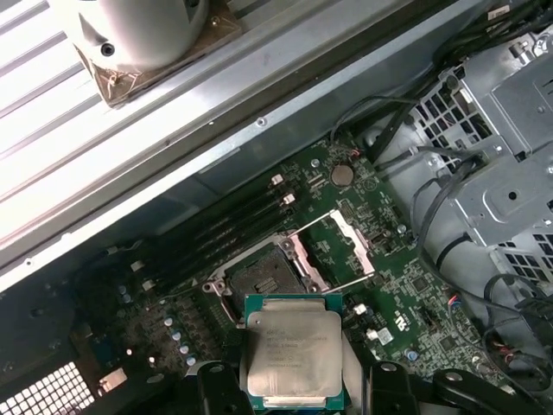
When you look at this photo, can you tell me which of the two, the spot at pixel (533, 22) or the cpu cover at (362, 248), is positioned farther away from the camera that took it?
the cpu cover at (362, 248)

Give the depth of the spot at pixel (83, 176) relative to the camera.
approx. 350 mm

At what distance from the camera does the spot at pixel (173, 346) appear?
approx. 314 mm

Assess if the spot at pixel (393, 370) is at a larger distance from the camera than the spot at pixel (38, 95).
no

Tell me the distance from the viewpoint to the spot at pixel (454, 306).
approx. 311 mm

